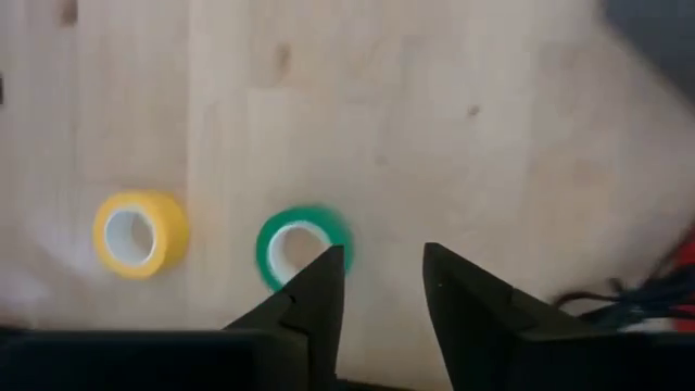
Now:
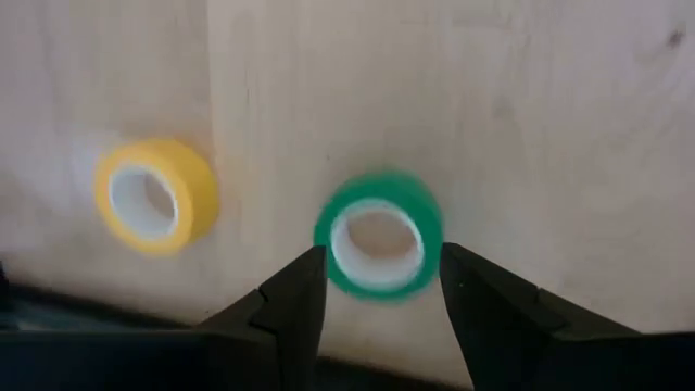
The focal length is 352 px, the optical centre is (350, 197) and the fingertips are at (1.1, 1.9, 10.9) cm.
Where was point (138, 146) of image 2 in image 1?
[131, 192]
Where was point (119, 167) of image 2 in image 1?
[115, 209]
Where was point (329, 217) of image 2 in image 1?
[266, 238]
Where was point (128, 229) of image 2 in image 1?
[115, 260]
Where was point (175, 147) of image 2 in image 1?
[159, 195]
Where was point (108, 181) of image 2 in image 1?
[105, 222]
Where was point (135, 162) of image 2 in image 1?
[128, 204]
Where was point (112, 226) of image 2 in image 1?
[102, 259]
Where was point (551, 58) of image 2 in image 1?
[405, 122]
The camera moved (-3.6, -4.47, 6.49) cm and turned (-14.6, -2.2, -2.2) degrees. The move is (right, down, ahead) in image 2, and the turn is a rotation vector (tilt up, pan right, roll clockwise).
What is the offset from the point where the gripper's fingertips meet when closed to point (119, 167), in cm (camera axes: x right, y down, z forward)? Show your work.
Match in image 1: (115, 209)
Lens distortion: small
Without the rotation = (115, 209) rotated by (14.6, 2.2, 2.2) degrees = (130, 110)
Parallax in y = 110 - 167 = -57 px
Pixels from centre = 110 - 197 = -87 px
Depth = (focal length * move down - pixels from centre * move ahead) / parallax = (352 * (-4.47) - (-87) * 6.49) / (-57) = (-1573.44 - (-564.63)) / (-57) = -1008.81 / (-57) = 17.7 cm
Right of the camera = (x - centre x) * depth / focal length = (119 - 350) * 17.7 / 352 = -11.6 cm
Down from the camera = (y - centre y) * depth / focal length = (167 - 197) * 17.7 / 352 = -1.5 cm
From the fingertips = (right, down, depth) - fingertips = (-11.6, -1.5, 17.7) - (1.1, 1.9, 10.9) = (-12.7, -3.4, 6.8) cm
Is that point where the fingertips would close? no
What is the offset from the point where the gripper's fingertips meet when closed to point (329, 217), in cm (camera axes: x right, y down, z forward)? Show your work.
Match in image 1: (266, 238)
Lens distortion: small
Without the rotation = (266, 238) rotated by (14.6, 2.2, 2.2) degrees = (280, 145)
Parallax in y = 145 - 217 = -72 px
Pixels from centre = 145 - 197 = -52 px
Depth = (focal length * move down - pixels from centre * move ahead) / parallax = (352 * (-4.47) - (-52) * 6.49) / (-72) = (-1573.44 - (-337.48)) / (-72) = -1235.96 / (-72) = 17.2 cm
Right of the camera = (x - centre x) * depth / focal length = (329 - 350) * 17.2 / 352 = -1.0 cm
Down from the camera = (y - centre y) * depth / focal length = (217 - 197) * 17.2 / 352 = 1.0 cm
From the fingertips = (right, down, depth) - fingertips = (-1.0, 1.0, 17.2) - (1.1, 1.9, 10.9) = (-2.1, -0.9, 6.3) cm
Is that point where the fingertips would close? no
